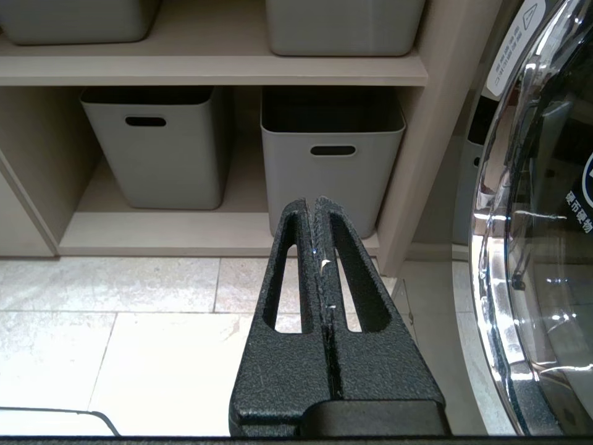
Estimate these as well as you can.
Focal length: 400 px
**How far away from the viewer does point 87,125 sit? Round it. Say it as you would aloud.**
ninety-nine centimetres

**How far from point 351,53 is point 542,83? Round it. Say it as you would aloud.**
thirty-four centimetres

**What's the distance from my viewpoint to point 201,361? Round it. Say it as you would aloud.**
seventy-six centimetres

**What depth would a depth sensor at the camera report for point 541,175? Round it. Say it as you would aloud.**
thirty-seven centimetres

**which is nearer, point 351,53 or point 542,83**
point 542,83

